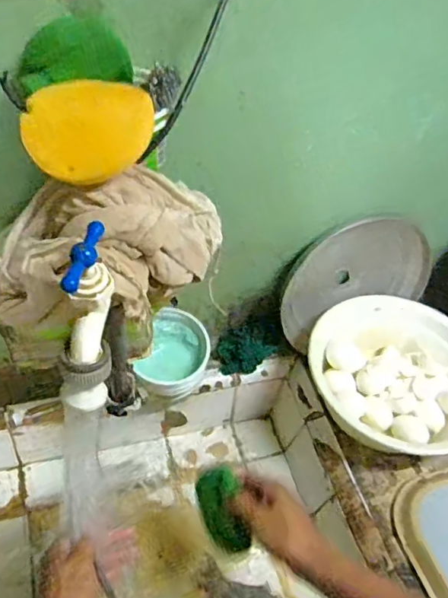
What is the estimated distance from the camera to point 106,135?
415mm

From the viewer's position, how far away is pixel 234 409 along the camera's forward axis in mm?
867

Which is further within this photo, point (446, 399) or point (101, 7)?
point (446, 399)

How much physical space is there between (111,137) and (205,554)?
1.862 feet

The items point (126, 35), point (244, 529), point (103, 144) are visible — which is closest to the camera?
point (103, 144)

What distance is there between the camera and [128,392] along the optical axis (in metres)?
0.636

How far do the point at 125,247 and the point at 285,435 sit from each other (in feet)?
1.719

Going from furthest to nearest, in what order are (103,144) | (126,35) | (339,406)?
(339,406) → (126,35) → (103,144)

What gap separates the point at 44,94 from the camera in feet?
1.343

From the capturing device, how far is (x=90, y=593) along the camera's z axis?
19.51 inches

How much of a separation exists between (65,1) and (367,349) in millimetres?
614

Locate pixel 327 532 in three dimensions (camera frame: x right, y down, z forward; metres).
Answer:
(0.137, 0.312, 0.711)

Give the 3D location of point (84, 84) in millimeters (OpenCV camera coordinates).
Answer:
(-106, -161, 416)

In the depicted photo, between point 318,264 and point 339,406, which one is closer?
point 339,406

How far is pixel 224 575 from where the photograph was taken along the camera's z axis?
0.712 meters

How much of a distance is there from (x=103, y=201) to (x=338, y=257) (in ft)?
1.498

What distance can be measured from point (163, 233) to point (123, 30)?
17.6 cm

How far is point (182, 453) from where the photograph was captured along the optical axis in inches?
32.60

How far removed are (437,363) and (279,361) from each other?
0.749 feet

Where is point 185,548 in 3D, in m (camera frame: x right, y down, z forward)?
(-0.054, 0.345, 0.725)

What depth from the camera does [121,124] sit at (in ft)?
1.374

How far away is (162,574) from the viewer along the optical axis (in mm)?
697

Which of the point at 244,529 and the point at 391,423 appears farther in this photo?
the point at 391,423
